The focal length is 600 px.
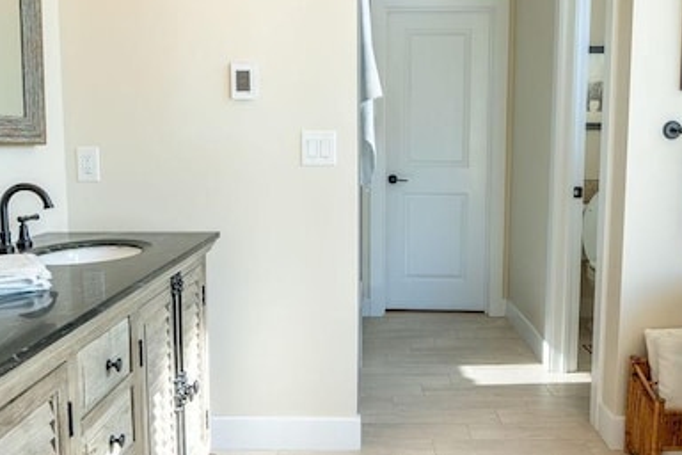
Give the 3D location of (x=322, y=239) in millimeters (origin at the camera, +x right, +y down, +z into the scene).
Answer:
(-64, 43, 2264)

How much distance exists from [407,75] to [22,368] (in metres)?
3.52

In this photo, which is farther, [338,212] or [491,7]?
[491,7]

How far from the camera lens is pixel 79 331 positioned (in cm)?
115

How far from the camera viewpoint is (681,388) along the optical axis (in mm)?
1991

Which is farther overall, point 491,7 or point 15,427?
point 491,7

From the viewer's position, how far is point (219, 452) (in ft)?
7.78

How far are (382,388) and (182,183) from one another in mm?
1393

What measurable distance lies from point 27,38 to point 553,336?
2631 millimetres

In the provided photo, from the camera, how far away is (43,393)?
108cm

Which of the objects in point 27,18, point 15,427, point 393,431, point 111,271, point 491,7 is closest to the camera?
point 15,427

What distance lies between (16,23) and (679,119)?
7.43ft

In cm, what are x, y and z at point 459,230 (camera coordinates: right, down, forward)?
(84, 2, 420)

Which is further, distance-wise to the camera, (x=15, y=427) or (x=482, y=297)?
(x=482, y=297)

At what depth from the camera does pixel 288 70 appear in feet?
7.22

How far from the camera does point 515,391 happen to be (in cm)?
285

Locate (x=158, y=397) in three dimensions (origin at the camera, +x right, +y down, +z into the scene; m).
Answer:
(-0.48, 0.45, 1.66)

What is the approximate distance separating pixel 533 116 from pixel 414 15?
45.7 inches

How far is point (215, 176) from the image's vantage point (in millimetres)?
2270

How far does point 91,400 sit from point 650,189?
194cm

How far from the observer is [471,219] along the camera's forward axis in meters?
4.17

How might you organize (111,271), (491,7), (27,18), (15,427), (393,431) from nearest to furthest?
(15,427) → (111,271) → (27,18) → (393,431) → (491,7)

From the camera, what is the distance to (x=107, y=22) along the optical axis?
222 cm
